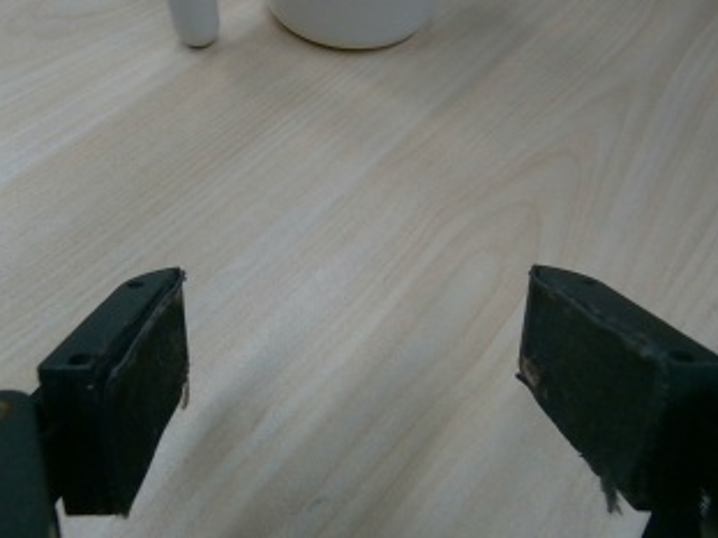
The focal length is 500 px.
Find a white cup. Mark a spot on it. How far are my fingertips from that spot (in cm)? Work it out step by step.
Where the fingertips would meet: pixel (359, 294), depth ~ 11.4 cm
White cup: pixel (345, 15), depth ~ 18.2 cm
Forward = object depth - fingertip depth = 18.2 - 11.4 = 6.8 cm
Right of the fingertips ~ 0.1 cm
Down from the fingertips ~ -9.7 cm
Distance = sqrt(forward**2 + right**2 + down**2) = sqrt(6.8**2 + 0.1**2 + (-9.7)**2) = 11.8 cm
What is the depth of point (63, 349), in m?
0.069
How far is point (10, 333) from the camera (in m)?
0.130
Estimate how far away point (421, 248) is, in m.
0.149
